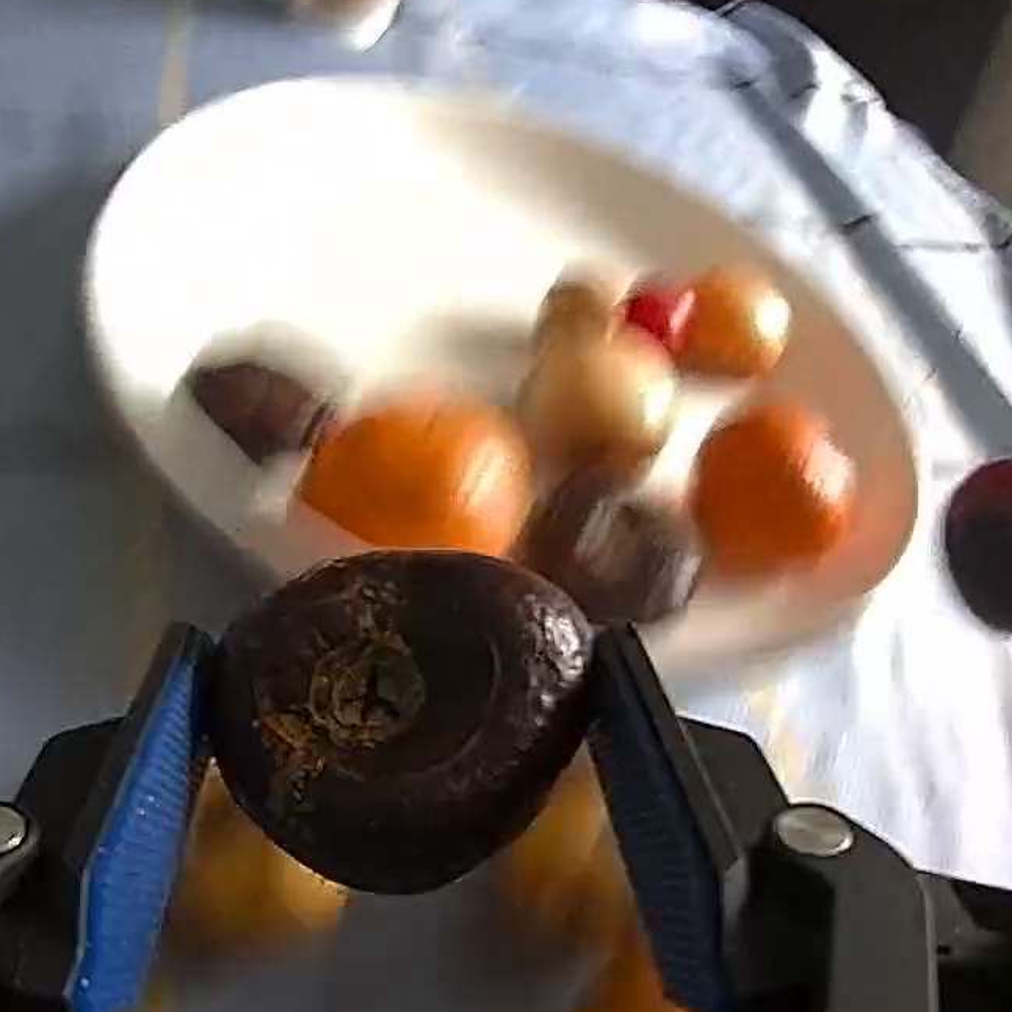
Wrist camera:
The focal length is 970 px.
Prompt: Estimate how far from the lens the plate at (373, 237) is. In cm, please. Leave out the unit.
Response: 33.1

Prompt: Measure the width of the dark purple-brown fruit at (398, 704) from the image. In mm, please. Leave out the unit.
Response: 43

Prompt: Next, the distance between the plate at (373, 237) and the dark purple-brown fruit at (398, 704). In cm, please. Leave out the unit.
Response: 24.4

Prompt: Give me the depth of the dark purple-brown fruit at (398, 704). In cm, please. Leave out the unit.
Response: 10.6

